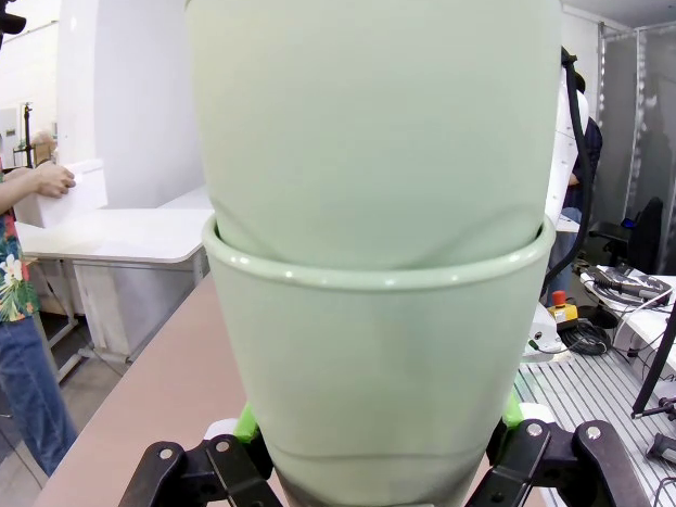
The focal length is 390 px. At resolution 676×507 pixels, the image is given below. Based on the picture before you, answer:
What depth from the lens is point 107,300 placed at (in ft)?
6.084

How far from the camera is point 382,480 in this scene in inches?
3.37

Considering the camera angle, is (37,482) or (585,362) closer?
(585,362)

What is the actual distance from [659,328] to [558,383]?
1.139 feet

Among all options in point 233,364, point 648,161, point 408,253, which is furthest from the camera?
point 648,161

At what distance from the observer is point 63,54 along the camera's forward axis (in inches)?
56.80

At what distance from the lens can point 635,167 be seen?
2956 millimetres

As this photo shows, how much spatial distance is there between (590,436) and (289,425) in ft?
0.255

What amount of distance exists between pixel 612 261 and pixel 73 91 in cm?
388.0

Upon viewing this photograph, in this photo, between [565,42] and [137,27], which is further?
[565,42]

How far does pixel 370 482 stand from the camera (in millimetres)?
86

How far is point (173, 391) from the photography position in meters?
0.535

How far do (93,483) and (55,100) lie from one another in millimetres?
2013

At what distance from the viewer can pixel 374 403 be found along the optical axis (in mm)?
75

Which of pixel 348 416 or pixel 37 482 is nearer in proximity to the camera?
pixel 348 416

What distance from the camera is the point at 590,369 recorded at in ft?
2.633

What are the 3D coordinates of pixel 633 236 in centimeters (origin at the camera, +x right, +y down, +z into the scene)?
(215.6, -13.9, 230.4)

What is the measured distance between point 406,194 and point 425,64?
2.1 centimetres

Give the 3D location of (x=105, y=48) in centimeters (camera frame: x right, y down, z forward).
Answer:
(-119.0, -105.7, 157.2)

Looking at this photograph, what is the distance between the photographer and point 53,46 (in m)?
1.441

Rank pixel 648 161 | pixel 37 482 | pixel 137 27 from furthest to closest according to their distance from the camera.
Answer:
1. pixel 648 161
2. pixel 137 27
3. pixel 37 482

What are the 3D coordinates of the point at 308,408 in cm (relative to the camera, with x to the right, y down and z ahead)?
(-0.6, 3.3, 7.9)

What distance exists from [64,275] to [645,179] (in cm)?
471.5
